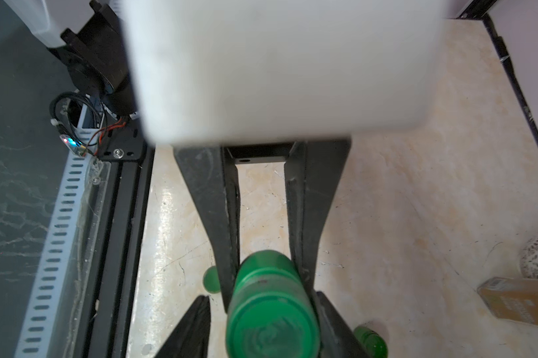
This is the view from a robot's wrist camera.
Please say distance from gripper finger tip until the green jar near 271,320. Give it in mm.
18 mm
